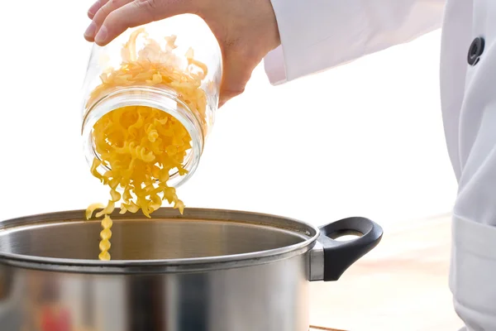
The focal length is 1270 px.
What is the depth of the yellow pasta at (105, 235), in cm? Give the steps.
Edge pixels: (106, 215), (104, 260)
True size ≈ 3.9 cm
Apparent size = sqrt((106 - 104)^2 + (260 - 215)^2) = 45 px
Depth = focal length * true size / apparent size = 1270 * 3.9 / 45 = 110.1 cm
